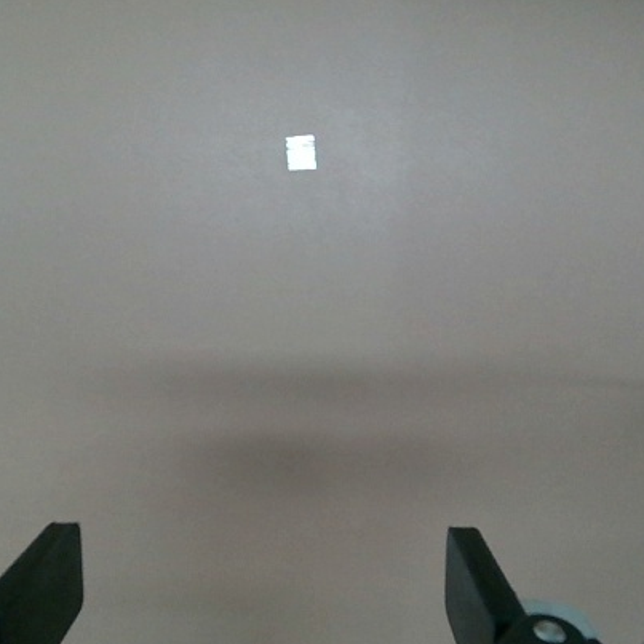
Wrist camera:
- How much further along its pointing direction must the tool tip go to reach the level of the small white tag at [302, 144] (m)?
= 0.406
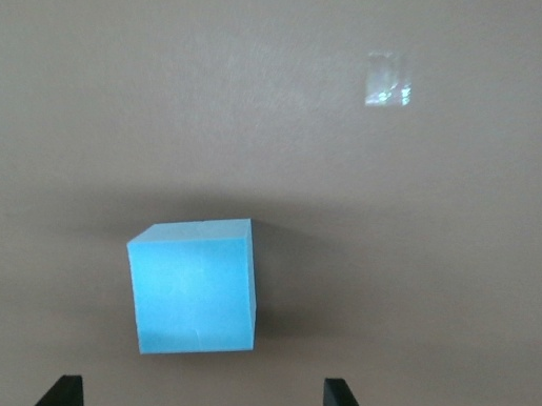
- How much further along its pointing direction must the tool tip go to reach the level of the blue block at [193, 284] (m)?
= 0.040
